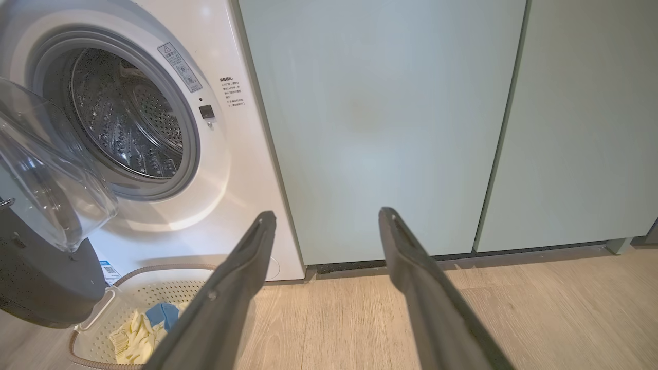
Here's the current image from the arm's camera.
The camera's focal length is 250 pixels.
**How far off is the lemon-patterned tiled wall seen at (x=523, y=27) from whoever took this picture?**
I don't see a lemon-patterned tiled wall.

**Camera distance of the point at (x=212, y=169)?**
52.1 centimetres

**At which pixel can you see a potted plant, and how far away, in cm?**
I don't see the potted plant anywhere in the frame.

